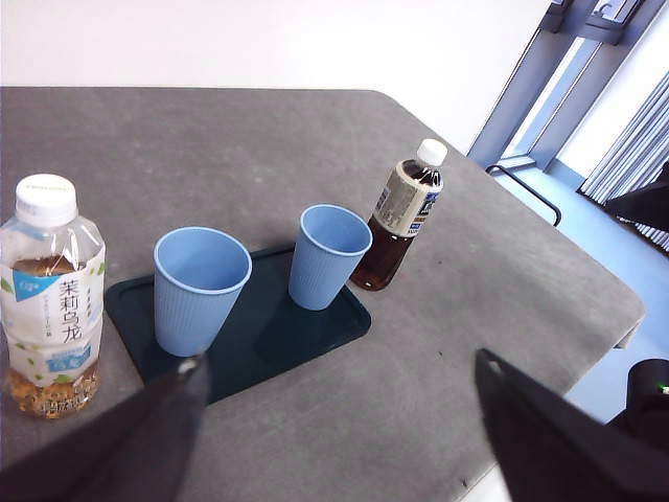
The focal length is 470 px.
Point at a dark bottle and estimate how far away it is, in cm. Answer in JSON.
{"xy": [402, 214], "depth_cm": 55.6}
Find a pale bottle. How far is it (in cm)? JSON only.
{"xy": [51, 298], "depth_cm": 30.3}
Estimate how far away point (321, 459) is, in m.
0.443
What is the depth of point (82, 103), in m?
0.726
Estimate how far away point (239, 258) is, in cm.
45.0
